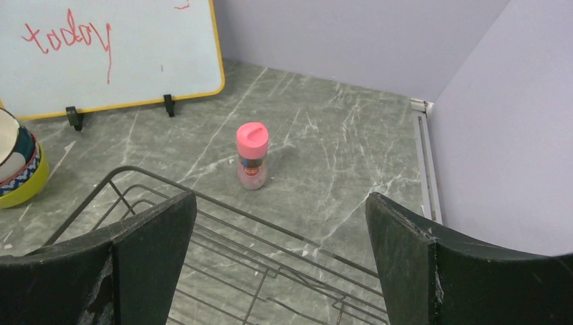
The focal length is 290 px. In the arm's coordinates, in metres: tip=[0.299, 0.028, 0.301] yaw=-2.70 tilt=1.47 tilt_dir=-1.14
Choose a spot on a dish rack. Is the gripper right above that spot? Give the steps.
Dish rack: at (261, 277)
Where the gripper would land: (261, 297)
Offset right in the image ≈ 0.000 m
Offset up in the image ≈ 0.028 m
Image right, in the arm's axes = (cos(yaw), sin(yaw)) = (cos(-2.70), sin(-2.70)) = (-0.904, -0.427)
Image up, in the arm's axes = (-sin(yaw), cos(yaw)) = (0.427, -0.904)
Move = offset right × image right + offset up × image up = 0.000 × (-0.904, -0.427) + 0.028 × (0.427, -0.904) = (0.012, -0.025) m
Goal = tip + move = (0.299, 0.028) + (0.012, -0.025) = (0.311, 0.003) m
Length of the move = √(0.012² + (-0.025)²) = 0.028 m
Lined up (within 0.02 m)? 0.028 ≥ 0.02, so no
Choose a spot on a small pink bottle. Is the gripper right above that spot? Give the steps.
Small pink bottle: at (251, 132)
Where the gripper would land: (261, 297)
Offset right in the image ≈ -0.027 m
Offset up in the image ≈ 0.173 m
Image right, in the arm's axes = (cos(yaw), sin(yaw)) = (cos(-2.70), sin(-2.70)) = (-0.904, -0.427)
Image up, in the arm's axes = (-sin(yaw), cos(yaw)) = (0.427, -0.904)
Move = offset right × image right + offset up × image up = -0.027 × (-0.904, -0.427) + 0.173 × (0.427, -0.904) = (0.098, -0.145) m
Goal = tip + move = (0.299, 0.028) + (0.098, -0.145) = (0.397, -0.117) m
Length of the move = √(0.098² + (-0.145)²) = 0.175 m
Lined up (within 0.02 m)? 0.175 ≥ 0.02, so no
